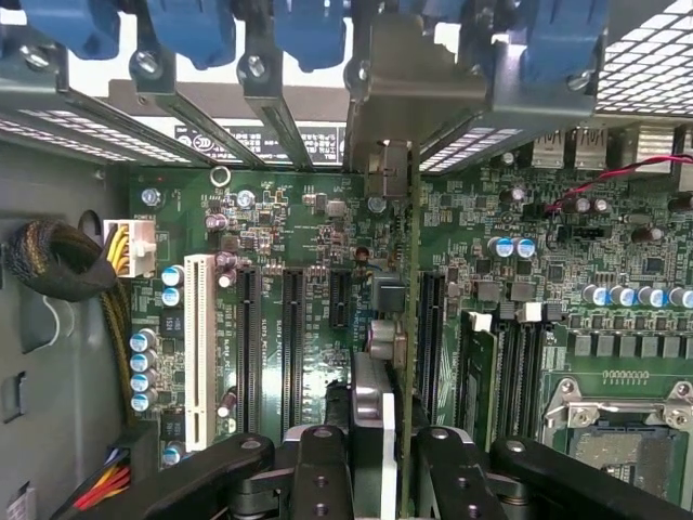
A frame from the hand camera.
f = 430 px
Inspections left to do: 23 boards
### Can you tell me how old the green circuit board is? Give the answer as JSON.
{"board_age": null, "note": "The photo can't show how old the board is."}

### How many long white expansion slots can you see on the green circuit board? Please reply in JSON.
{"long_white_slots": 1}

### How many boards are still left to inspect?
There are 23 boards left to inspect.

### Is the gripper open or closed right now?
It is partly open, with its black fingers apart on either side of an upright part.

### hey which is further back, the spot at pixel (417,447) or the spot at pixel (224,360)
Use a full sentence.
Of the spot at pixel (417,447) and the spot at pixel (224,360), the one sitting further away is the spot at pixel (224,360).

